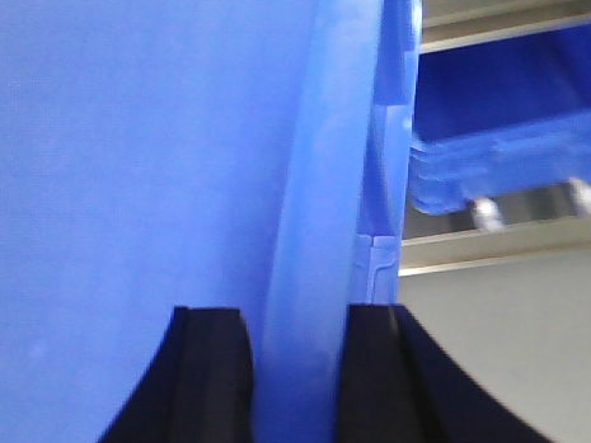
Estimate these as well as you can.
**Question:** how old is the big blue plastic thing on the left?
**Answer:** Can't tell its age from a photo.

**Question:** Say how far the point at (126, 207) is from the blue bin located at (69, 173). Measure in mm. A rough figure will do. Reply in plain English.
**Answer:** The distance is about 38 mm.

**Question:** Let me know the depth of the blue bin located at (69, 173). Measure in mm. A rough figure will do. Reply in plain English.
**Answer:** It's roughly 313 mm from the lens.

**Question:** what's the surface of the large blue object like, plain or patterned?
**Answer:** plain, smooth and slightly shiny

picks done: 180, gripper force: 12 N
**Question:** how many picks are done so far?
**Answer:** 180 picks

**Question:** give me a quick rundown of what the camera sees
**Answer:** A large, smooth blue plastic surface with a rounded edge fills the left and middle of the view, with dark gripper fingers at the bottom. On the right, out of focus, there's another blue plastic piece against grey-beige strips and a plain greyish surface.

